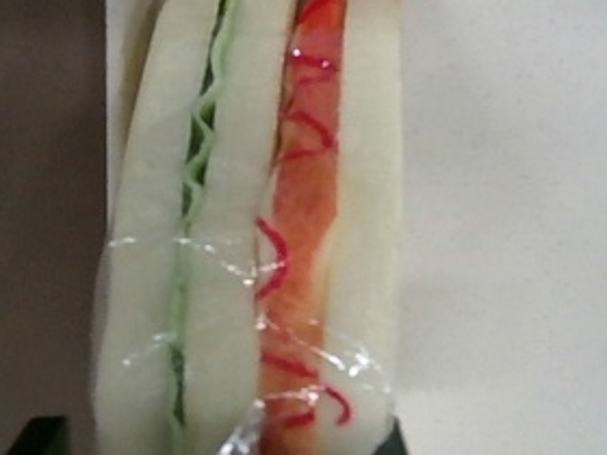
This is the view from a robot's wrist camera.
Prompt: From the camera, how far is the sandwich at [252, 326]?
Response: 124 mm

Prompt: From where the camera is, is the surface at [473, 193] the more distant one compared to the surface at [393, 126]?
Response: Yes

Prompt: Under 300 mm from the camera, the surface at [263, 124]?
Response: Yes

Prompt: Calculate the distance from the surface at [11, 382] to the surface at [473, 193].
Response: 121 mm

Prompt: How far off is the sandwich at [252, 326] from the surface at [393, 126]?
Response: 41 mm

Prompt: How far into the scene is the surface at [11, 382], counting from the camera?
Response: 213 mm

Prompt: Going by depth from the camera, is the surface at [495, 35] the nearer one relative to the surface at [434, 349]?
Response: Yes

